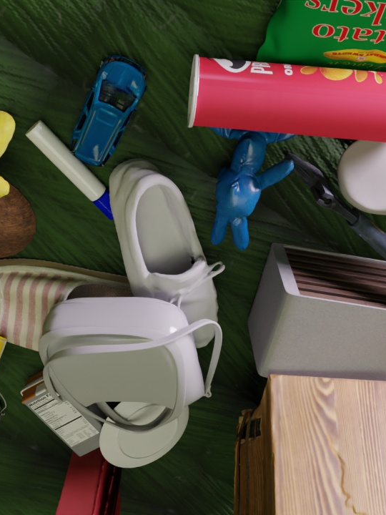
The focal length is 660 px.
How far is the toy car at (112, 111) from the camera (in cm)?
68.4
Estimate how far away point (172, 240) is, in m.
0.715
